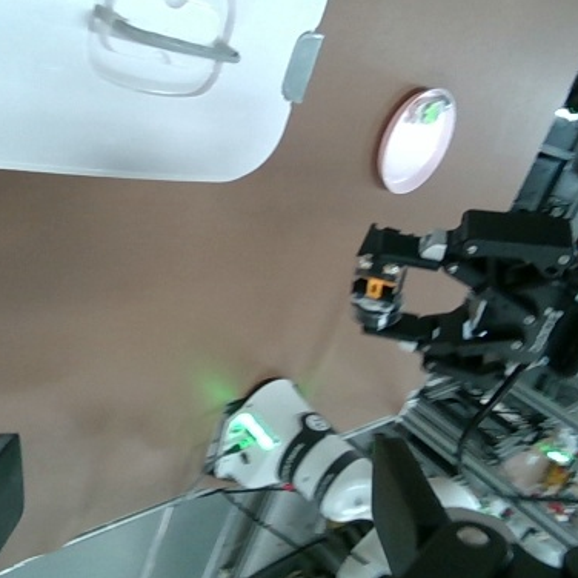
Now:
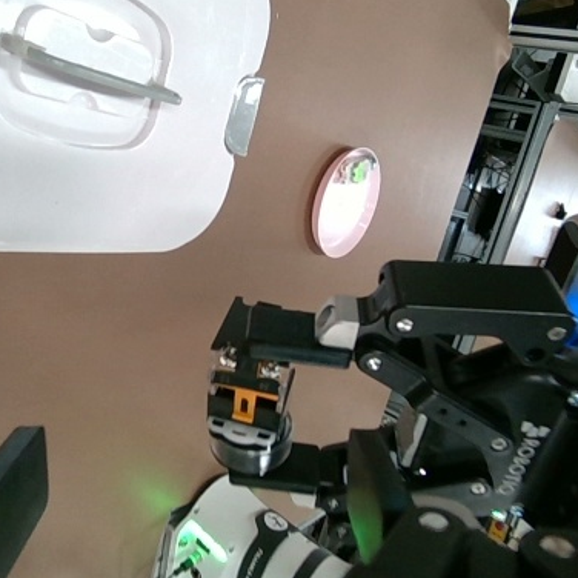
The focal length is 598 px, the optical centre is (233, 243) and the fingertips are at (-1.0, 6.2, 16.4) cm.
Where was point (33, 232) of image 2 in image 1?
[117, 162]
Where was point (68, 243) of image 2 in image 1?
[146, 172]
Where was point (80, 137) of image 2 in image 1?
[156, 86]
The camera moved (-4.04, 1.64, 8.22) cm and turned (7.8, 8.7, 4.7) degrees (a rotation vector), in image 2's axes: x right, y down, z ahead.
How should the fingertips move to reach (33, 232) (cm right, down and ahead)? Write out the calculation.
In image 1: (117, 162)
Lens distortion: small
With the camera's turn undone = (117, 162) rotated by (-7.8, -8.7, -4.7) degrees = (17, 256)
Disparity in y = 256 - 232 = 24 px
Pixels from centre = 256 - 243 = 13 px
Depth = (focal length · move down - pixels from centre · move ahead) / disparity = (598 · 1.64 - 13 · 8.22) / 24 = (980.72 - 106.86) / 24 = 873.86 / 24 = 36.4 cm
Right of the camera = (x - centre x) · depth / focal length = (33 - 233) · 36.4 / 598 = -12.2 cm
Down from the camera = (y - centre y) · depth / focal length = (232 - 243) · 36.4 / 598 = -0.7 cm
Offset = (right, down, depth) - fingertips = (-12.2, -0.7, 36.4) - (-1.0, 6.2, 16.4) = (-11.2, -6.9, 20.0) cm
Between the fingers? no
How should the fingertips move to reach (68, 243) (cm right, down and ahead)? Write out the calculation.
In image 1: (146, 172)
Lens distortion: small
With the camera's turn undone = (146, 172) rotated by (-7.8, -8.7, -4.7) degrees = (49, 264)
Disparity in y = 264 - 243 = 21 px
Pixels from centre = 264 - 243 = 21 px
Depth = (focal length · move down - pixels from centre · move ahead) / disparity = (598 · 1.64 - 21 · 8.22) / 21 = (980.72 - 172.62) / 21 = 808.1 / 21 = 38.5 cm
Right of the camera = (x - centre x) · depth / focal length = (68 - 233) · 38.5 / 598 = -10.6 cm
Down from the camera = (y - centre y) · depth / focal length = (243 - 243) · 38.5 / 598 = 0.0 cm
Offset = (right, down, depth) - fingertips = (-10.6, 0.0, 38.5) - (-1.0, 6.2, 16.4) = (-9.6, -6.2, 22.1) cm
Between the fingers? no
